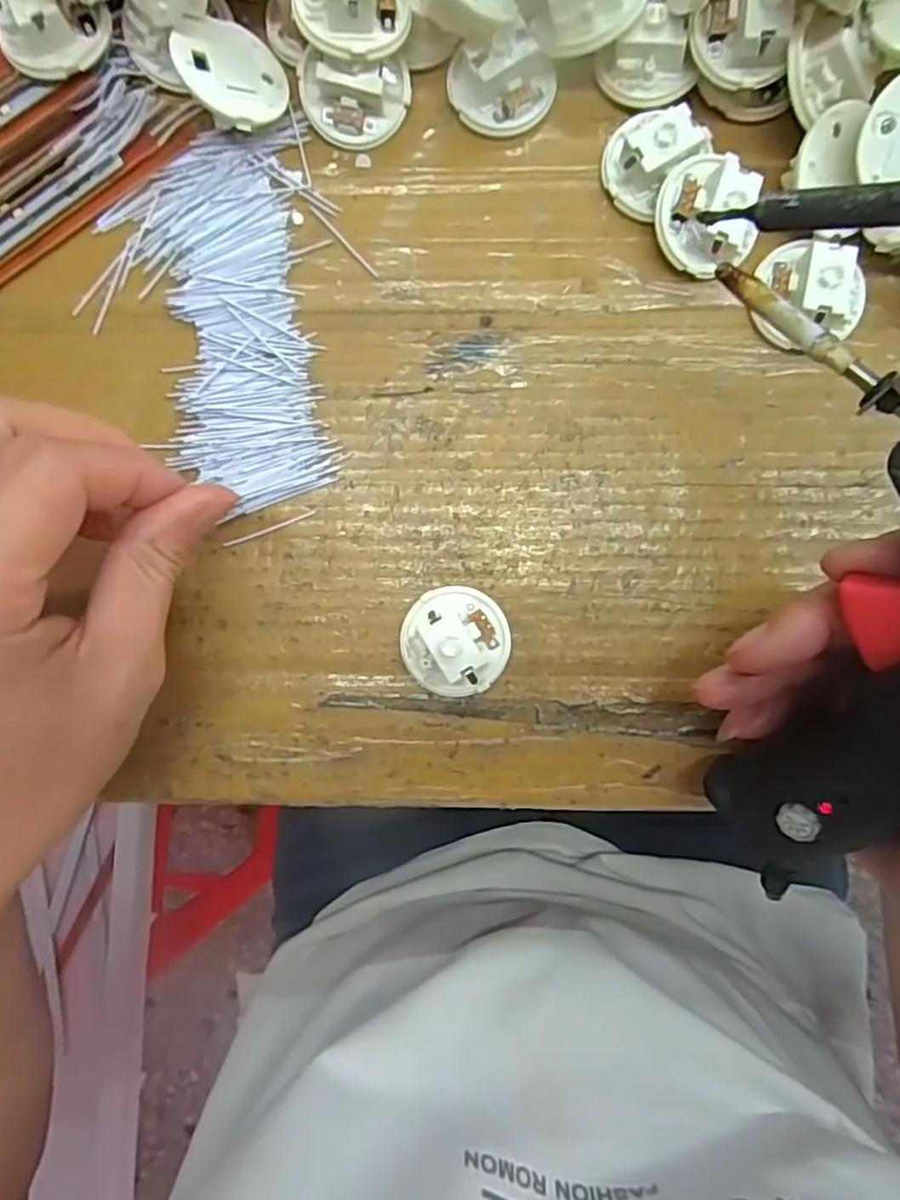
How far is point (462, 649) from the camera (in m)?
0.221
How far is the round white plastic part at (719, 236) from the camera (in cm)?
22.2
